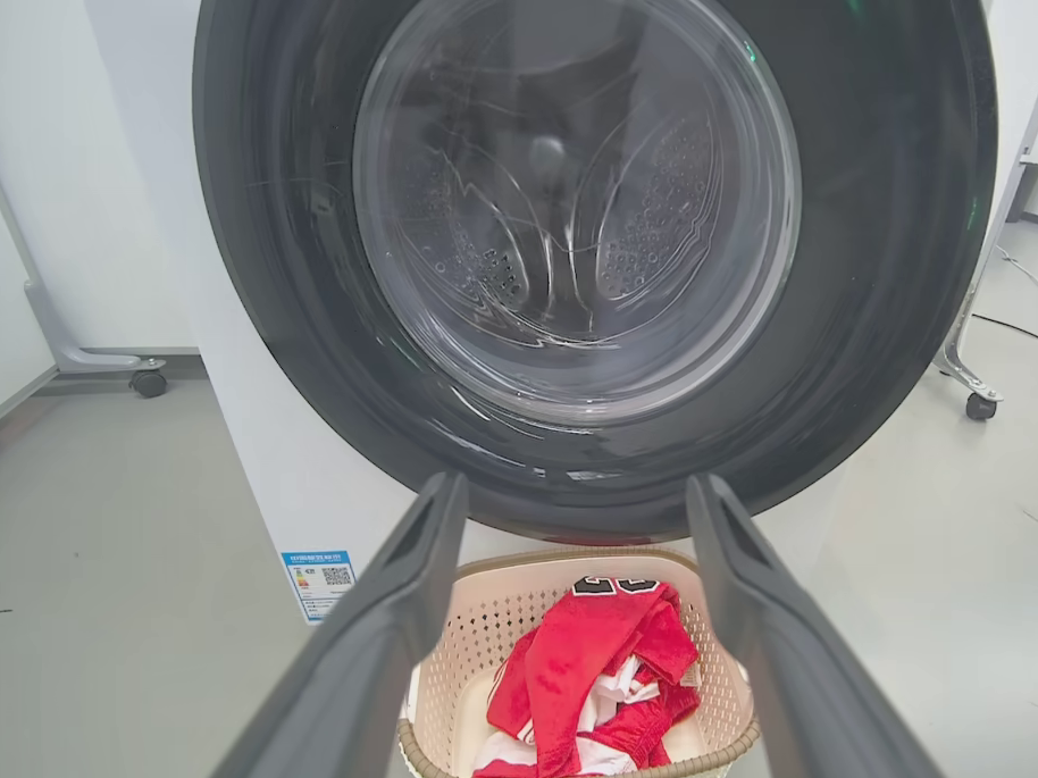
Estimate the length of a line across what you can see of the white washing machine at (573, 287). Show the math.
Actual span ≈ 52.9 cm
Edges: (178, 287), (967, 287)
Span in pixels = 967 − 178 = 789 px
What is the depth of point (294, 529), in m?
0.538
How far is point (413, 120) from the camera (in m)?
0.387
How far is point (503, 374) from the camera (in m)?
0.478
